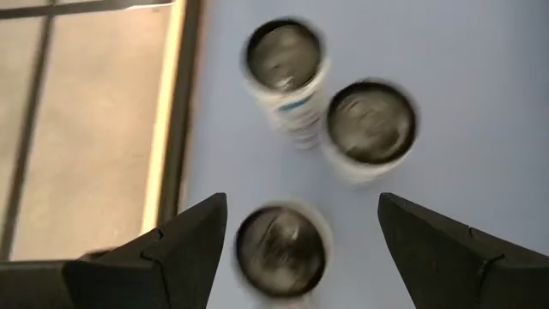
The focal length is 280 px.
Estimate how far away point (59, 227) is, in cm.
130.1
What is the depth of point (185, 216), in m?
0.083
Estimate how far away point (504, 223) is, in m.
0.272
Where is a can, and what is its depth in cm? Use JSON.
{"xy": [283, 256], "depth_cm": 15.2}
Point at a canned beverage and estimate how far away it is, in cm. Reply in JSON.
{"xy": [285, 61], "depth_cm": 17.7}
